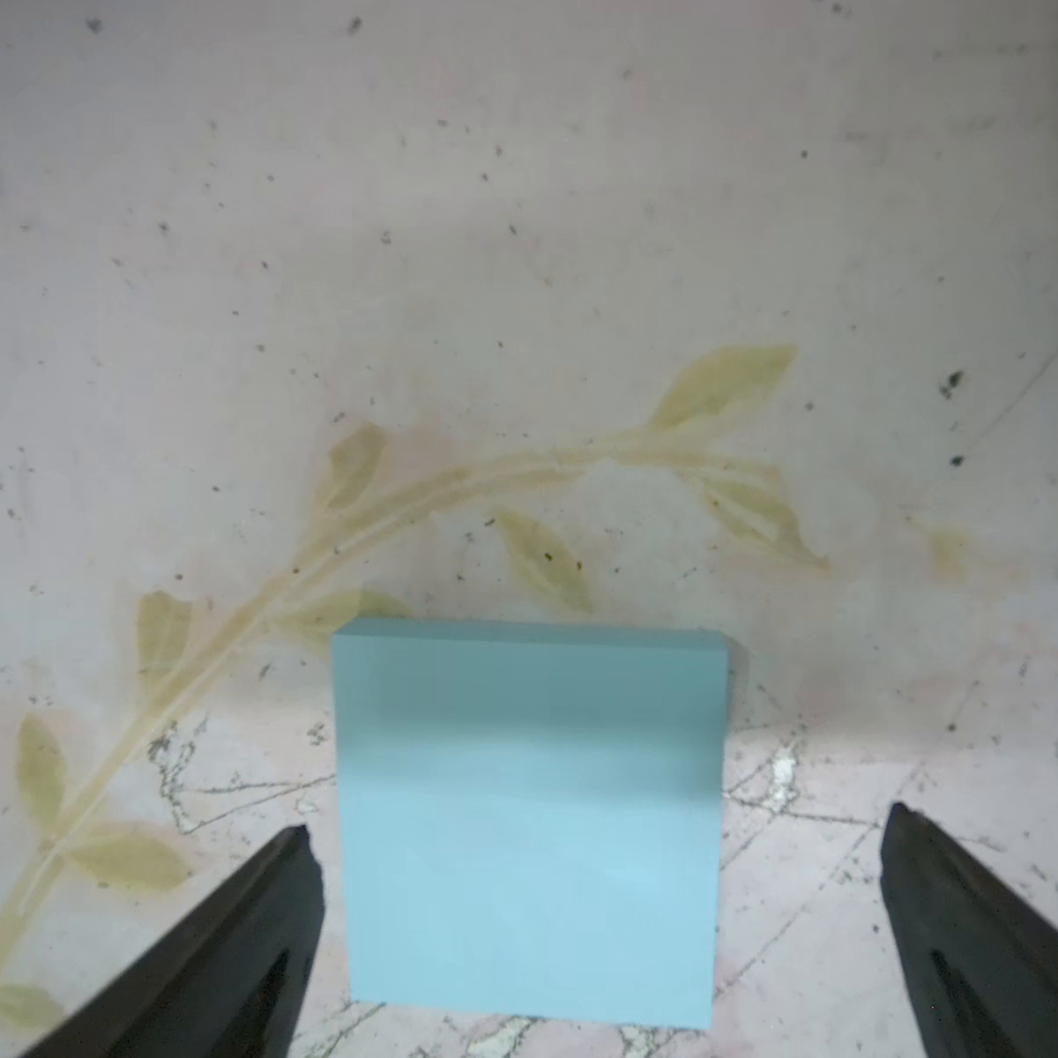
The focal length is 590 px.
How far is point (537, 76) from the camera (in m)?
0.109
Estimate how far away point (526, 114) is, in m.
0.110
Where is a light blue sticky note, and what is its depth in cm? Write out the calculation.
Pixel: (526, 743)
Edge pixels: (340, 815), (719, 830)
Apparent span = √((719 - 340)² + (830 - 815)²) = 379 px
Actual span ≈ 7.6 cm
Distance from the camera = focal length × actual span / apparent span = 590 × 7.6 / 379 = 11.8 cm
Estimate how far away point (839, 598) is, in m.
0.118
